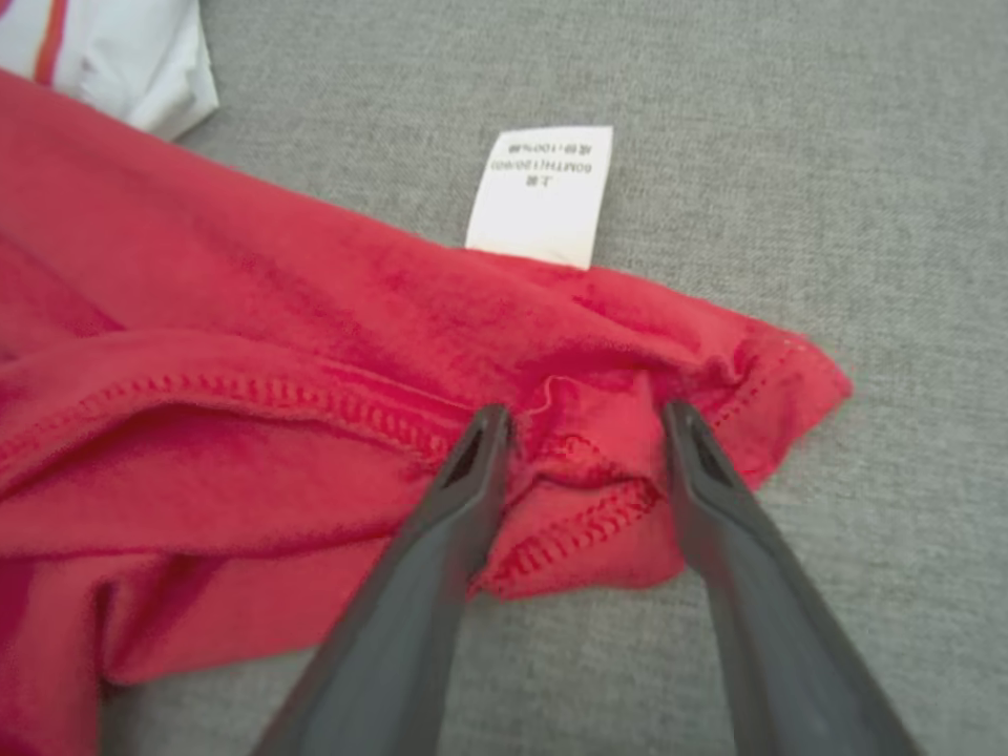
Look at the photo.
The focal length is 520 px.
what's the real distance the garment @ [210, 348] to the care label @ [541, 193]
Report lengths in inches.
Close to 2.8 in.
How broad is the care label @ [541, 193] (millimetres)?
I'd estimate 27 mm.
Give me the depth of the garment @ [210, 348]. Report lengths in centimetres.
Roughly 9.9 cm.
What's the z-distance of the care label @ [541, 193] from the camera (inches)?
It's 4.3 in away.
